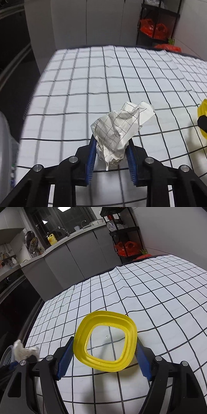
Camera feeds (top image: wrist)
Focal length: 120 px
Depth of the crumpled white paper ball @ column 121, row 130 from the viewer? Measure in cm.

8.7 cm

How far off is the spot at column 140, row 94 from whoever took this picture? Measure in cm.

22.8 cm

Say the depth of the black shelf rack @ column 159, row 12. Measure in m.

0.609 m

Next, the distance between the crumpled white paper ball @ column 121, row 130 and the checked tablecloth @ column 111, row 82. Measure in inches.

6.9 in

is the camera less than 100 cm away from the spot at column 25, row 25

yes

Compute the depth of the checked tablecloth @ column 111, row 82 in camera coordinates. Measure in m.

0.251 m

